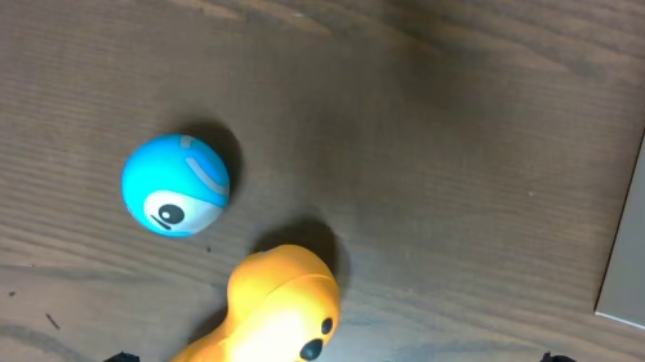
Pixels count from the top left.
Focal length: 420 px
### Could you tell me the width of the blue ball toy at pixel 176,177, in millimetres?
Approximately 56 millimetres

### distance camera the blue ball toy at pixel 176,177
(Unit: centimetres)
Approximately 22.0 centimetres

